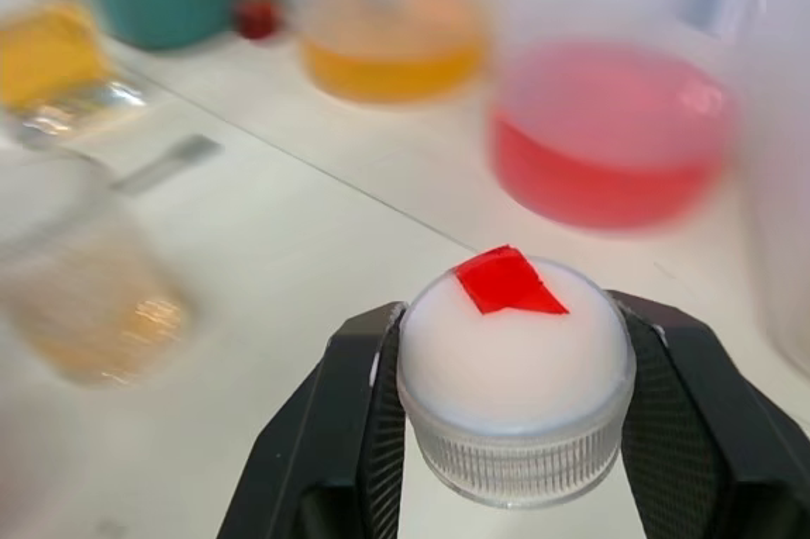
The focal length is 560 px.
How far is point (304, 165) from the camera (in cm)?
40.1
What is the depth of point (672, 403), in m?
0.068
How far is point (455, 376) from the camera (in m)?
0.077
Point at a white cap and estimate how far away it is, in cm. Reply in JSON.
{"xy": [513, 365], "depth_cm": 7.6}
